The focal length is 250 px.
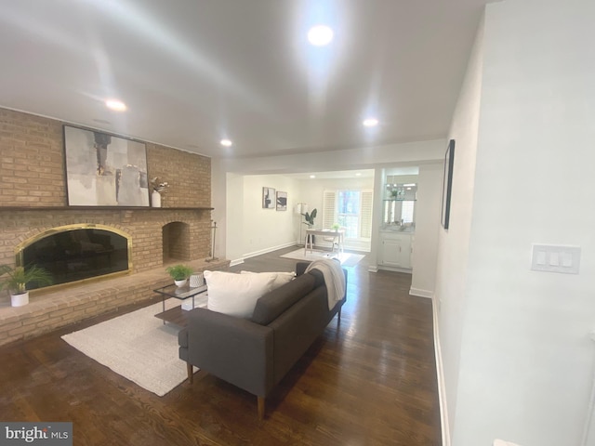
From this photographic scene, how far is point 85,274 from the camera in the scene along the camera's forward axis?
349 cm

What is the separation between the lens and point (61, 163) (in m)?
3.13

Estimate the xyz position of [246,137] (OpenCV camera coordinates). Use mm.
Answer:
(-753, -1264, 3652)

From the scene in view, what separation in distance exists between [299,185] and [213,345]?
7507mm

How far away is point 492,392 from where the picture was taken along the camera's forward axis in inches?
48.1

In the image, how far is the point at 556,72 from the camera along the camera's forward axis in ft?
3.47

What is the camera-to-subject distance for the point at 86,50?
1612 millimetres

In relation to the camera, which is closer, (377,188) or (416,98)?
(416,98)

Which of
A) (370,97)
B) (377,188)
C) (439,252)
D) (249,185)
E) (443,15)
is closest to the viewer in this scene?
(443,15)

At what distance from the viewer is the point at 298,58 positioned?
5.34ft

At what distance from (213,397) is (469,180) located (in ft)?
7.34

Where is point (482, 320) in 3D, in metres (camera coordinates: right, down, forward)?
(0.91, 0.48, 1.21)

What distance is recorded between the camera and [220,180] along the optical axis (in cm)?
541

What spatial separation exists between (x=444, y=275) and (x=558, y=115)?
1.58 m

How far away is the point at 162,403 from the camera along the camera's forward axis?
175 cm

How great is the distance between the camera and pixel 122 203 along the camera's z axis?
3729 millimetres

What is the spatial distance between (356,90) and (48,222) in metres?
3.90

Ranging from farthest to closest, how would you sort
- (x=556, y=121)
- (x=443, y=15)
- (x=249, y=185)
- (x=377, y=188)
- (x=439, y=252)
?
1. (x=249, y=185)
2. (x=377, y=188)
3. (x=439, y=252)
4. (x=443, y=15)
5. (x=556, y=121)

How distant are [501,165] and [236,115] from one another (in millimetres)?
2474

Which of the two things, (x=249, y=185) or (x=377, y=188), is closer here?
(x=377, y=188)

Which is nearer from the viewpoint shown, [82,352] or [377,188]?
[82,352]

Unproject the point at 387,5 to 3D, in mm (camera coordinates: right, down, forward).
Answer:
(437, -1061, 1196)

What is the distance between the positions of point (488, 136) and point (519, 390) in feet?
4.03
